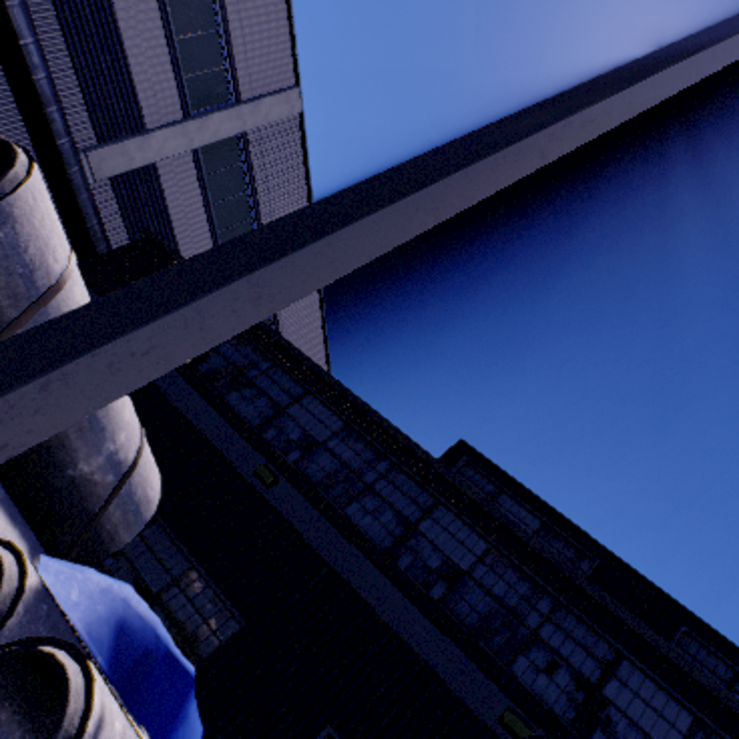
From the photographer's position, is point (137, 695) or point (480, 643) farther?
point (480, 643)

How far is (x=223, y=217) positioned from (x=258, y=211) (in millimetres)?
1343

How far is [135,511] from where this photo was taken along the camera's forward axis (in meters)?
9.97

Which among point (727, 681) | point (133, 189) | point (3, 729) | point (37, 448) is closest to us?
point (3, 729)

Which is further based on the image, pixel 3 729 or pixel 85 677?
pixel 3 729

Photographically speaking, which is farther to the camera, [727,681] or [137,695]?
[727,681]

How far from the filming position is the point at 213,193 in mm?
22759

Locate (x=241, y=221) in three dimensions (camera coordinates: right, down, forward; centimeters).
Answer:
(-463, -560, 2419)

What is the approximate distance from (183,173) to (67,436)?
15161mm

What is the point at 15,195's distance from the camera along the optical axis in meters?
6.54

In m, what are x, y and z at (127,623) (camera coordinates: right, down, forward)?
(-2.00, 2.10, 6.12)

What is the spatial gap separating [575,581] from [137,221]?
17.2 meters

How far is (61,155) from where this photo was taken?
17220mm

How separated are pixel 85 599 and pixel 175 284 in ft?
16.0

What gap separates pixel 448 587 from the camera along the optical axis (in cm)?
1120

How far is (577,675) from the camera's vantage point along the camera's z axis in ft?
33.1

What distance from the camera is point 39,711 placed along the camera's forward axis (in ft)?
18.0

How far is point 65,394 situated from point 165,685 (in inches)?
223

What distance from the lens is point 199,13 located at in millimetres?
18875

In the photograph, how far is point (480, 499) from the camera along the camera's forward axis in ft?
39.3

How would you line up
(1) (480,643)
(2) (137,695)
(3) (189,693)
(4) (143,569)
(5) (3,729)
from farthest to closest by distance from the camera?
(4) (143,569) > (1) (480,643) > (3) (189,693) > (2) (137,695) > (5) (3,729)

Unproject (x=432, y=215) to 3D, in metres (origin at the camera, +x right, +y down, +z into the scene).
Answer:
(0.22, -0.53, 2.14)

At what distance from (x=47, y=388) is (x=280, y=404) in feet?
41.8
